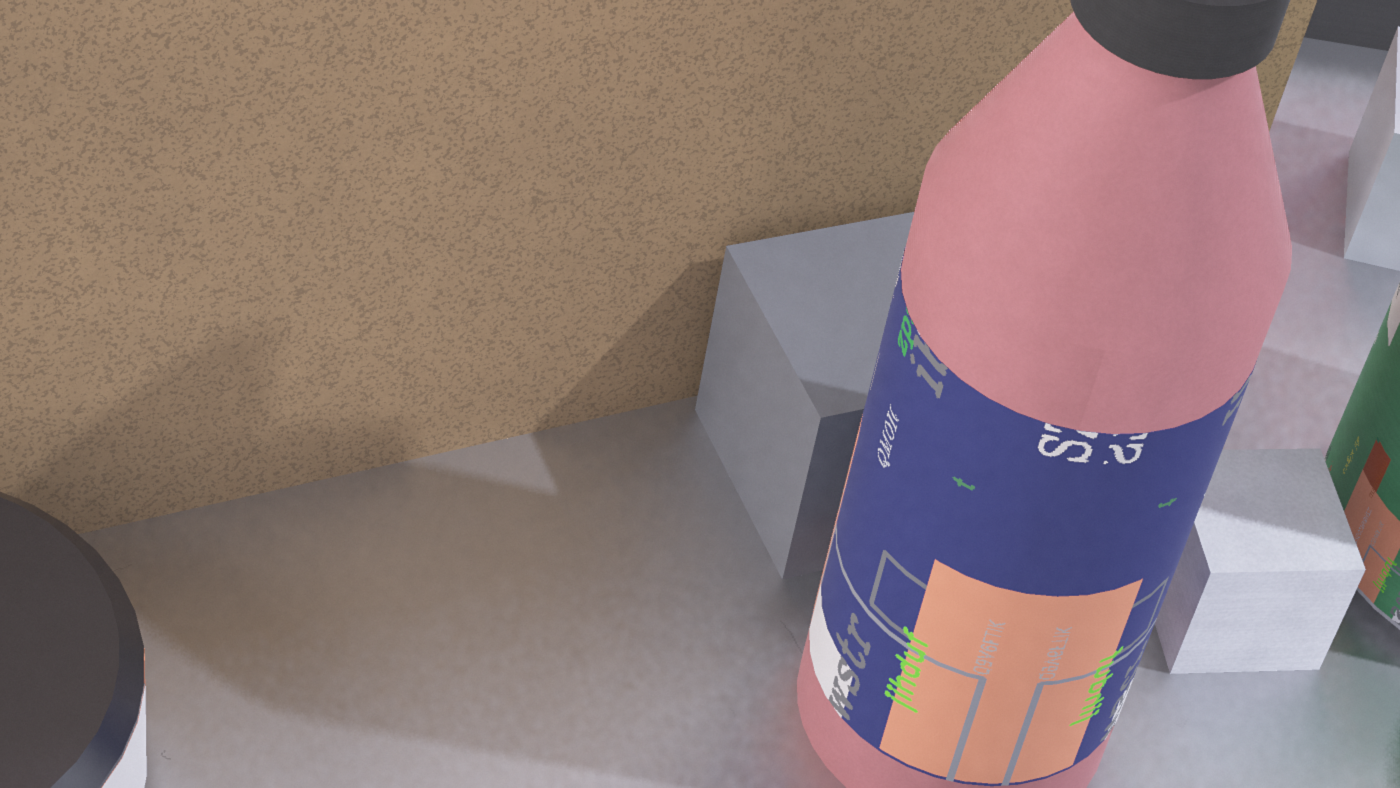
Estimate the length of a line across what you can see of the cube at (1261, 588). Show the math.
Real size ≈ 4.5 cm
Opposite edges: (1230, 671), (1317, 448)
Apparent size = √((1317 - 1230)² + (671 - 448)²) = 239 px
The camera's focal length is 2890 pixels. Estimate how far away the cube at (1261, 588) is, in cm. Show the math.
Distance from the camera = focal length · real size / apparent size = 2890 · 4.5 / 239 = 54.4 cm
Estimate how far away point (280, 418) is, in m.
0.527
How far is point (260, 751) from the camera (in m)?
0.500
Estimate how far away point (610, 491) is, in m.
0.551
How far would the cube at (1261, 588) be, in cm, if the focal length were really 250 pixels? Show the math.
Distance from the camera = focal length · real size / apparent size = 250 · 4.5 / 239 = 4.7 cm
